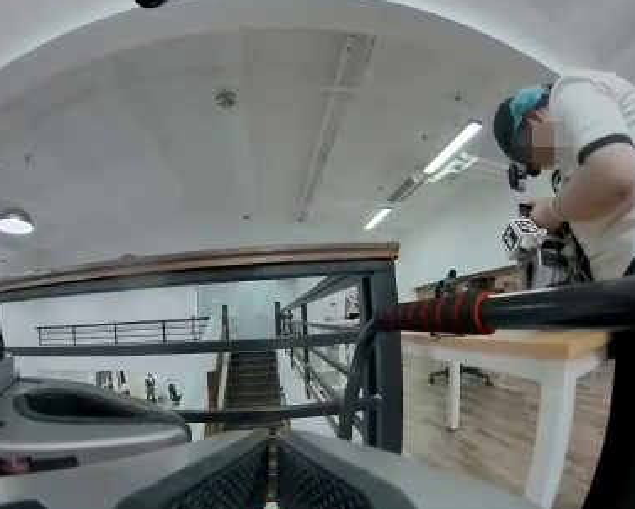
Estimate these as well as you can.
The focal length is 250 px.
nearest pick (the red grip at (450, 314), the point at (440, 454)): The red grip at (450, 314).
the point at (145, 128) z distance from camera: 3.1 m.
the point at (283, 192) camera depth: 5.6 m.
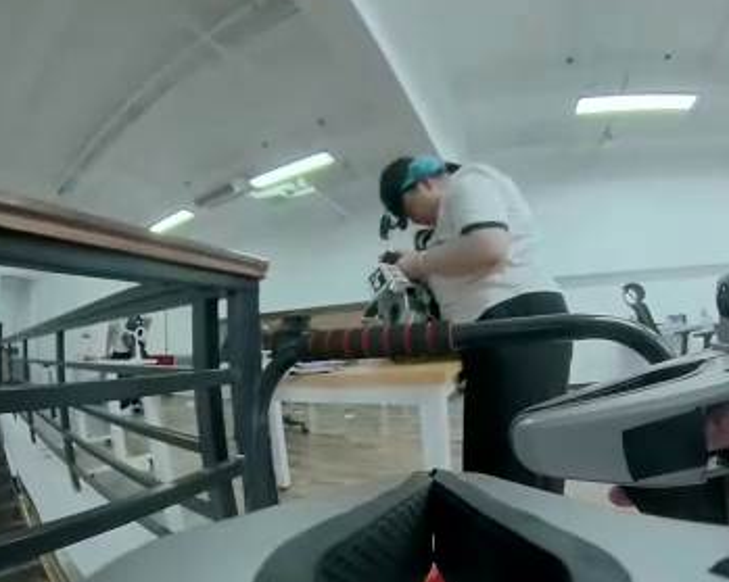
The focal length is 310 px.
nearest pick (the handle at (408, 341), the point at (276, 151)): The handle at (408, 341).
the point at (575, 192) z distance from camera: 3.6 m.
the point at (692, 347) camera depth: 2.6 m.
